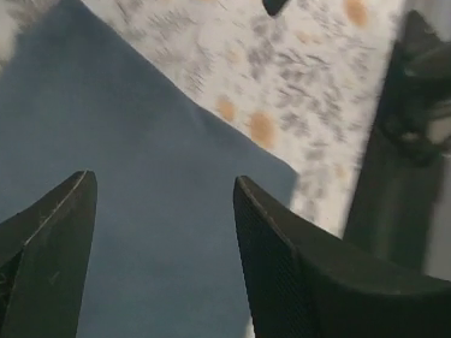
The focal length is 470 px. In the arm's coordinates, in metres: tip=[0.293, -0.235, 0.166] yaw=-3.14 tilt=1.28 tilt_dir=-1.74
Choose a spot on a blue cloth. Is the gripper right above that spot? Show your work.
Blue cloth: at (76, 102)
Going straight down, the gripper lands at: (36, 233)
Gap right in the picture ≈ 0.017 m
Gap up in the picture ≈ 0.083 m
Picture right, in the arm's axes = (cos(yaw), sin(yaw)) = (cos(-3.14), sin(-3.14)) = (-1.000, -0.002)
Picture up, in the arm's axes = (-sin(yaw), cos(yaw)) = (0.002, -1.000)
Move = gap right × picture right + gap up × picture up = 0.017 × (-1.000, -0.002) + 0.083 × (0.002, -1.000) = (-0.017, -0.083) m
Target = tip + move = (0.293, -0.235) + (-0.017, -0.083) = (0.276, -0.318) m
Length of the move = √((-0.017)² + (-0.083)²) = 0.085 m
Lined up (within 0.02 m)? 0.085 ≥ 0.02, so no
